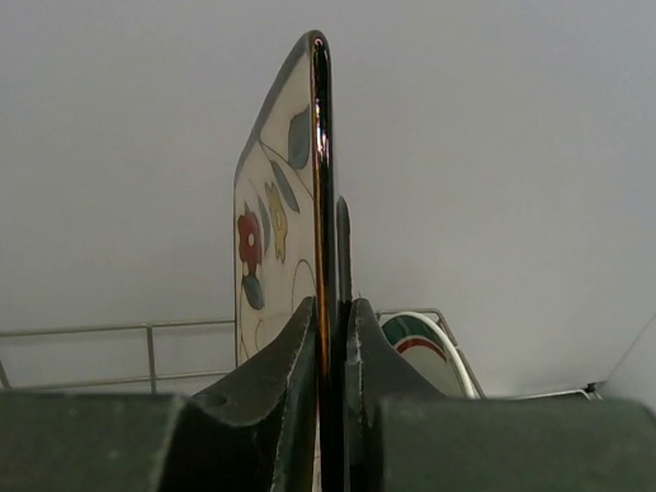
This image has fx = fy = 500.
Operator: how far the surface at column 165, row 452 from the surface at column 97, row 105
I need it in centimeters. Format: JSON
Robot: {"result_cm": 30.6}
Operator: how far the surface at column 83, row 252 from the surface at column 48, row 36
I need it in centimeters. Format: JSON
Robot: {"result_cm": 14.4}
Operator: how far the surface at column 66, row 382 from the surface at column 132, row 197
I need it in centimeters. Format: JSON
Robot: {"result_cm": 19.1}
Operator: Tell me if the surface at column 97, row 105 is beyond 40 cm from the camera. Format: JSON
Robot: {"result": false}
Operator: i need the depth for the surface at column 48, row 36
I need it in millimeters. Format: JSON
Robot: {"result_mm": 272}
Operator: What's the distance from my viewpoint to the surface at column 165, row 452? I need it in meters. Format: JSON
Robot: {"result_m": 0.036}
